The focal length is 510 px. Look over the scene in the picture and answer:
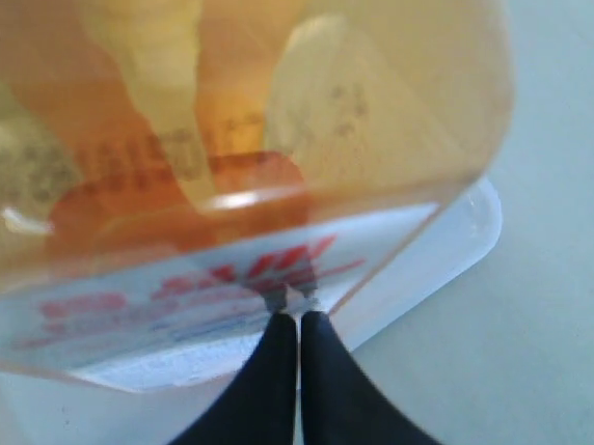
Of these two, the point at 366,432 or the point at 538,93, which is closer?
the point at 366,432

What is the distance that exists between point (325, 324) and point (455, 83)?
0.232 metres

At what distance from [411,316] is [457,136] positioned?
0.357 ft

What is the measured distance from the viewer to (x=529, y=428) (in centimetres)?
22.6

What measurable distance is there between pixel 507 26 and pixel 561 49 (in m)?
0.036

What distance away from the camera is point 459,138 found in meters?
0.284

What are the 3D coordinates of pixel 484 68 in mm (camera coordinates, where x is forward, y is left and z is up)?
(304, -112, 92)

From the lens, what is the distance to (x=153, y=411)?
0.214 meters

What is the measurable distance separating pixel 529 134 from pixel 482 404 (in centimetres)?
15.1

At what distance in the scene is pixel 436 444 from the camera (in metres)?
0.068

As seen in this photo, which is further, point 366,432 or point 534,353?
point 534,353

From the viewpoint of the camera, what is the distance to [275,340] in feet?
0.326

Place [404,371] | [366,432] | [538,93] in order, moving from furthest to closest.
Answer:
[538,93] > [404,371] > [366,432]

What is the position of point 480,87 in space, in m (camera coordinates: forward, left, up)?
(0.298, -0.107, 0.079)

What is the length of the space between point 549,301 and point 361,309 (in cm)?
9.3

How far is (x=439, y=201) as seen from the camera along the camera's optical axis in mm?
267

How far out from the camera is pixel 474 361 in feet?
0.768

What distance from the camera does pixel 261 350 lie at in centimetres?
9.6

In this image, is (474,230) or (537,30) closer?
(474,230)

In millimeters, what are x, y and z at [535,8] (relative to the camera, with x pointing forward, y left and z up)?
(325, -152, 137)

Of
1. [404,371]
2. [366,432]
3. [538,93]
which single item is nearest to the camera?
[366,432]

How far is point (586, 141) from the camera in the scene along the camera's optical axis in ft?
0.949

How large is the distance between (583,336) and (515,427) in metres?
0.057
